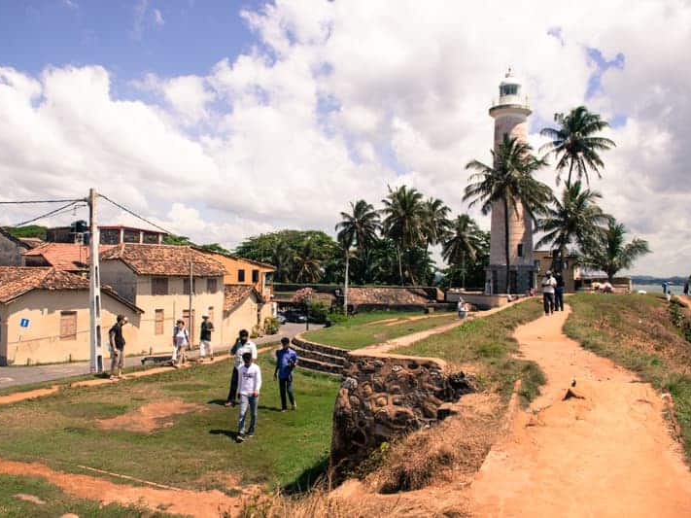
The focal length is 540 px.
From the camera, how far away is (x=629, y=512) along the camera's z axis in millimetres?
5071

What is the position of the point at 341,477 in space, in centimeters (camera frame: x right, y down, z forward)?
(-6, 350, 860)

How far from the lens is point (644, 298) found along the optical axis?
32064mm

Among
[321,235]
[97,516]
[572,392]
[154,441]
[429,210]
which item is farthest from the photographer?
[321,235]

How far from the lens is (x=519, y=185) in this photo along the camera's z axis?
35.0 m

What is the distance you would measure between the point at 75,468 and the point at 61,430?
295 cm

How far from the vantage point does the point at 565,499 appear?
17.7 ft

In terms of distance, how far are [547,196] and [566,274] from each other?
7.68 meters

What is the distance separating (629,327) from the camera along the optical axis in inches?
910

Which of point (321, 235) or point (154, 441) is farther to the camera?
point (321, 235)

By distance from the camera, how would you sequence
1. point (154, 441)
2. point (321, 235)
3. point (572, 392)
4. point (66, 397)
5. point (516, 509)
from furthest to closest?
1. point (321, 235)
2. point (66, 397)
3. point (154, 441)
4. point (572, 392)
5. point (516, 509)

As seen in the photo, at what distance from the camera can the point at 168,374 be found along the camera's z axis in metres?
18.2

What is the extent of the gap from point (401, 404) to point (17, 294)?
21.1 metres

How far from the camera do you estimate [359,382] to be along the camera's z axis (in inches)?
366

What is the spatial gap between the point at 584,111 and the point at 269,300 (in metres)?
26.8

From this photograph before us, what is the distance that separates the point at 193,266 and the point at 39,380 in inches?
502

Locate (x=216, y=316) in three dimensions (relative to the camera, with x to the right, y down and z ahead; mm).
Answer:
(-8139, 3612, 33662)

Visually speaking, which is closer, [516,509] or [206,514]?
[516,509]

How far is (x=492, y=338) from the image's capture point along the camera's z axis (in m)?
13.8

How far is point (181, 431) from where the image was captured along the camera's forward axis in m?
11.3

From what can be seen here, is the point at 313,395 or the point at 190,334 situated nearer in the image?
the point at 313,395

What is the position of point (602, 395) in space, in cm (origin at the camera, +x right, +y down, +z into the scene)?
(403, 214, 852)

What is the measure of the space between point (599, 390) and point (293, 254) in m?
55.6
